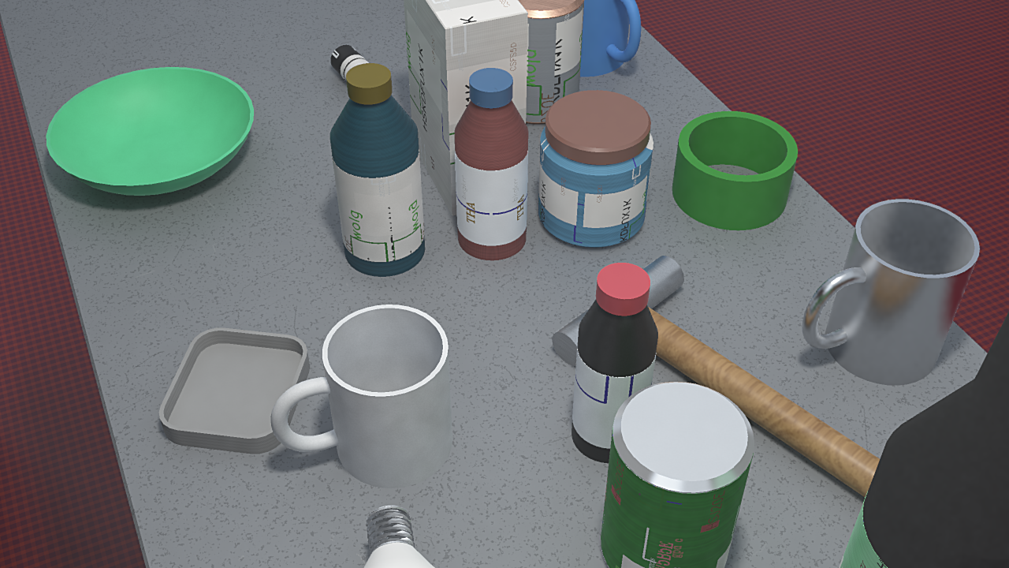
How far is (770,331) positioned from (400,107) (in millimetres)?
303

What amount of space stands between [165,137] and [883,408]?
61.2 centimetres

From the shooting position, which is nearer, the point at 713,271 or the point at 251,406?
the point at 251,406

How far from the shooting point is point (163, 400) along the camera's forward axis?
723 millimetres

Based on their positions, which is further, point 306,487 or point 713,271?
point 713,271

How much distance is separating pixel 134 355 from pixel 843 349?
485 millimetres

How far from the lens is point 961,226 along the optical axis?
28.54 inches

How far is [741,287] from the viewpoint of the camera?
2.702 ft

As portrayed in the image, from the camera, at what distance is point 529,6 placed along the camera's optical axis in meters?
0.90

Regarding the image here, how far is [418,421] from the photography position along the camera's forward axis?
65.7 centimetres

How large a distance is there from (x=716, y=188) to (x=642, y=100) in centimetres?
18.0

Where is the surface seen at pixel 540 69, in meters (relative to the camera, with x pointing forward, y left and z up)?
(0.928, -0.030, 0.178)

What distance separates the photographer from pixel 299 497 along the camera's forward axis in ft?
2.25

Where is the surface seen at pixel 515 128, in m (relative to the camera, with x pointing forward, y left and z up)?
(0.778, -0.007, 0.107)

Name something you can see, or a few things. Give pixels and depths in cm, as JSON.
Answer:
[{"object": "bottle", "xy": [491, 169], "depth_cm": 78.4}]

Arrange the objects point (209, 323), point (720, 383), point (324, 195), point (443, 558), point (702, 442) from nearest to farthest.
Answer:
point (702, 442) → point (443, 558) → point (720, 383) → point (209, 323) → point (324, 195)

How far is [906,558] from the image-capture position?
1.531 ft

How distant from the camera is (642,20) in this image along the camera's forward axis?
2.45 meters
